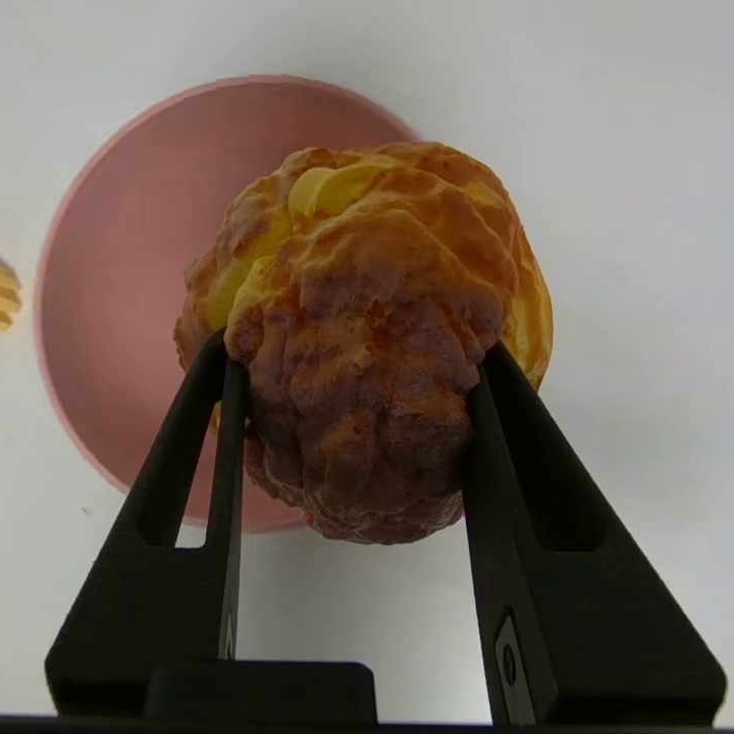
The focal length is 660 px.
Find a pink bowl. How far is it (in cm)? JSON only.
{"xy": [156, 187], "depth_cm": 25.4}
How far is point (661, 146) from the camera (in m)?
0.266
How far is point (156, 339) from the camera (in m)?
0.276
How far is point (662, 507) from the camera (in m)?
0.251
